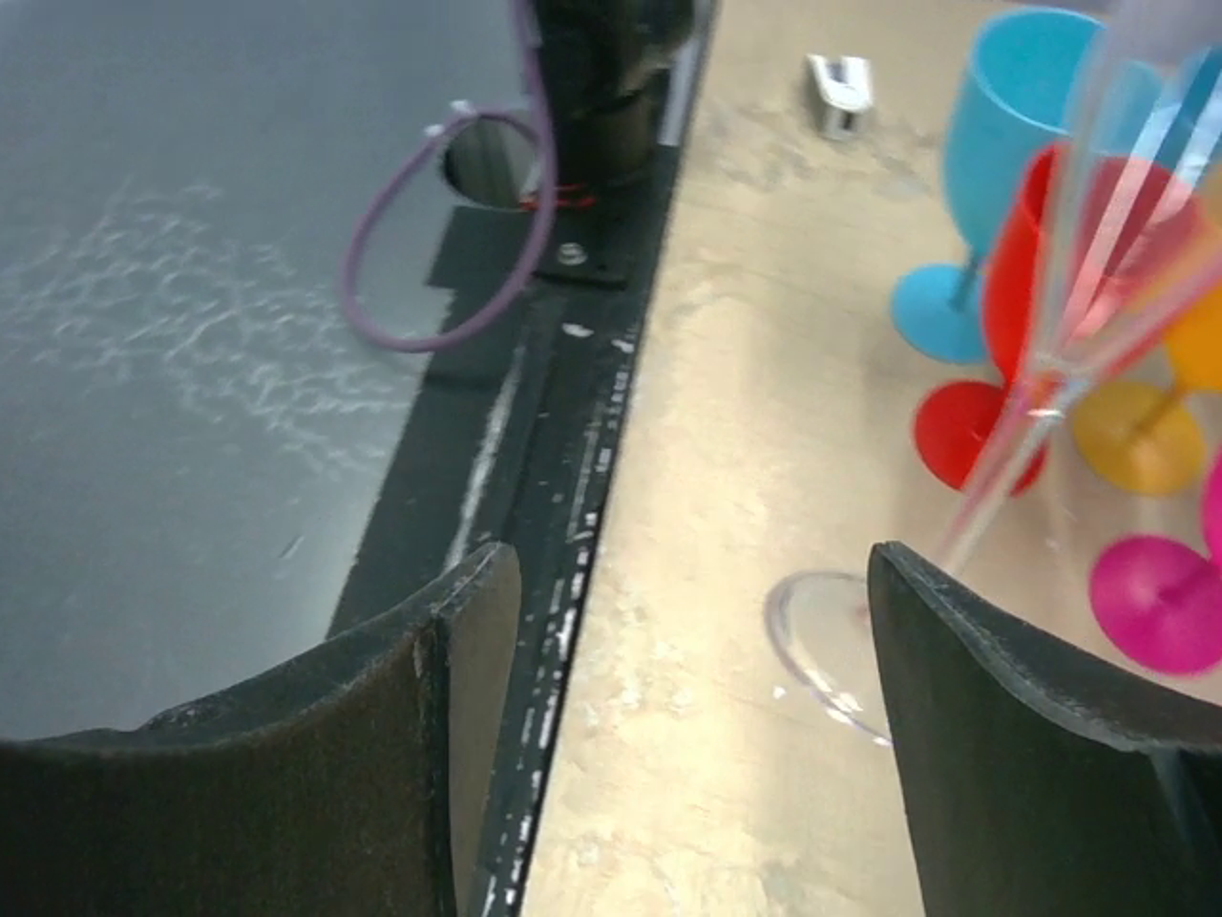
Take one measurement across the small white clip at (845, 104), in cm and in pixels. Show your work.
Actual size ≈ 5.6 cm
Endpoints: (838, 59), (851, 137)
Size in the image = √((851 - 838)² + (137 - 59)²) = 79 px
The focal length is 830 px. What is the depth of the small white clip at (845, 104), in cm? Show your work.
Depth = focal length · actual size / size in the image = 830 · 5.6 / 79 = 58.8 cm
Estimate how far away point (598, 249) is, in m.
0.50
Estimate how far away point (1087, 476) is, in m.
0.45
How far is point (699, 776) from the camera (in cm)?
36.8
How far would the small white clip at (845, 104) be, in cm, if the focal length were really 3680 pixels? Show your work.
Depth = focal length · actual size / size in the image = 3680 · 5.6 / 79 = 260.9 cm
